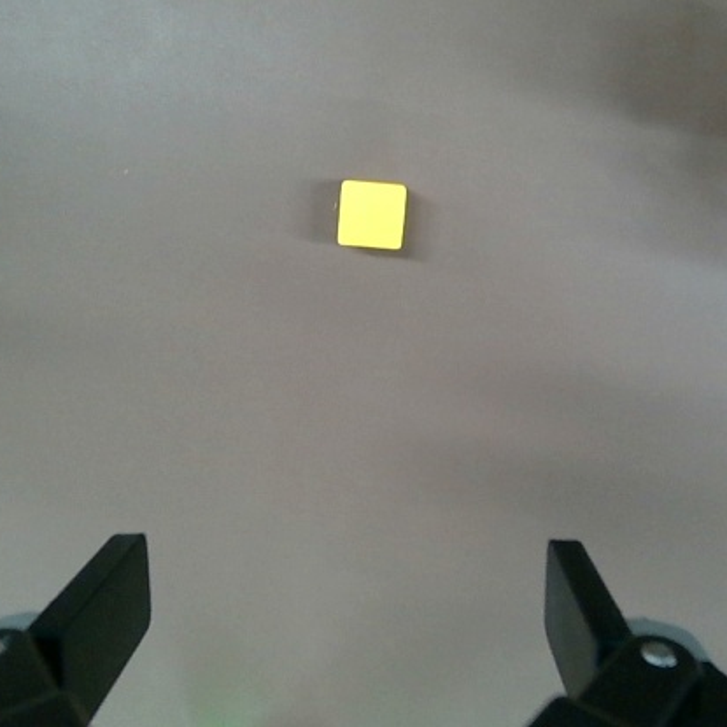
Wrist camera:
1. What width must the gripper clear to close on the yellow block in mm?
about 50 mm
